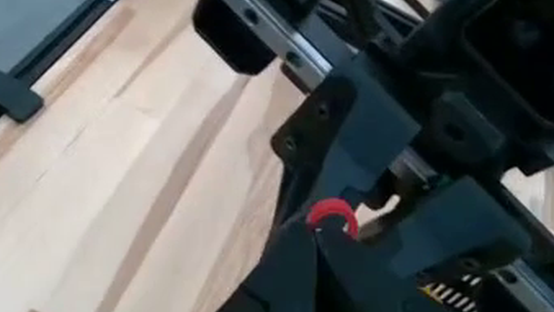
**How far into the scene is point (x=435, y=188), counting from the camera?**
About 155 mm.

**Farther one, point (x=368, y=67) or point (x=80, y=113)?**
point (x=80, y=113)

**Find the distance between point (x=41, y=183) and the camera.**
The depth is 358 mm.

